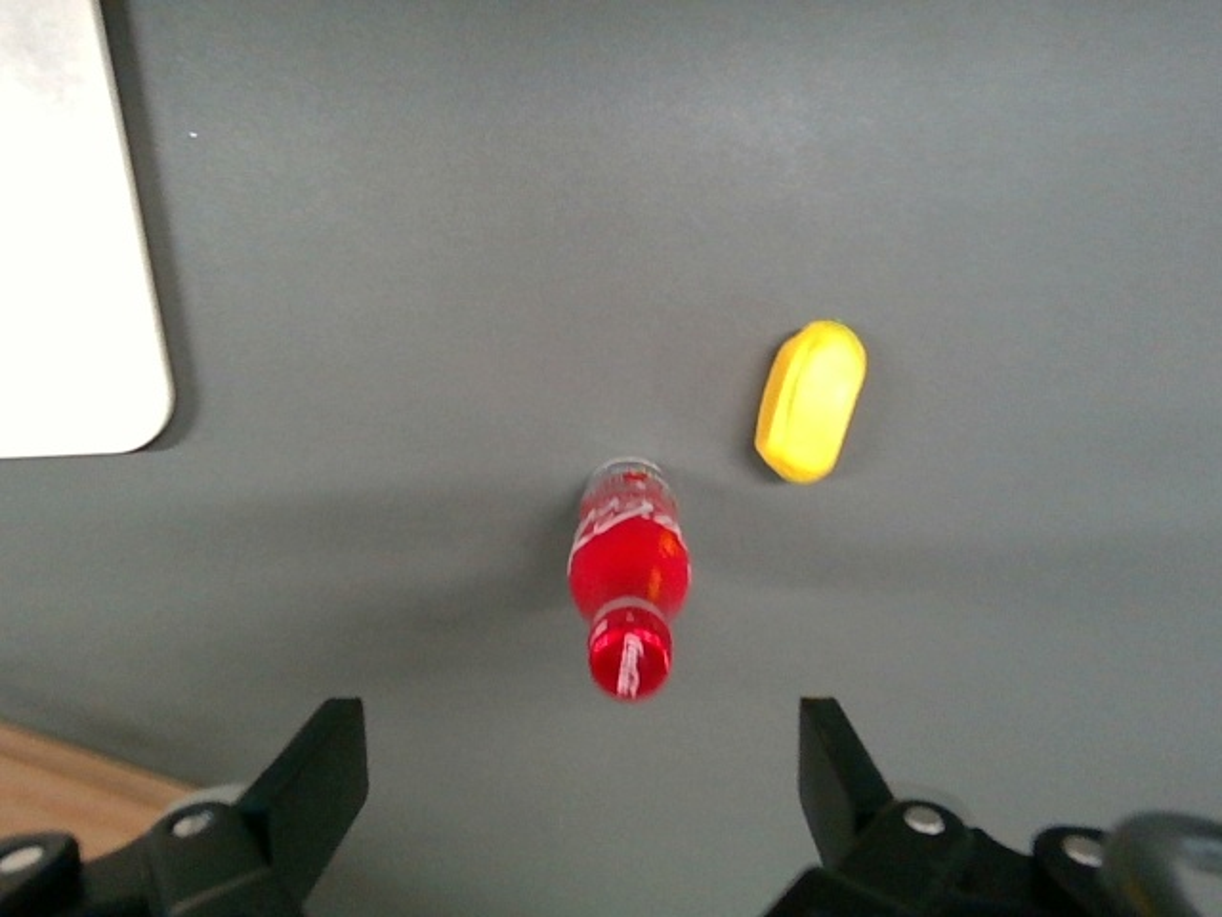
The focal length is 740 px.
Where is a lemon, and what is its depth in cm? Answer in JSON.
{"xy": [814, 400], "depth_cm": 36.5}
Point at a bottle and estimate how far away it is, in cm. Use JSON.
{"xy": [627, 585], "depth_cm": 26.8}
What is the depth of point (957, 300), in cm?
39.2
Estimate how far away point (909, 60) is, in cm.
36.5
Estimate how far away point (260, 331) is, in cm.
39.0
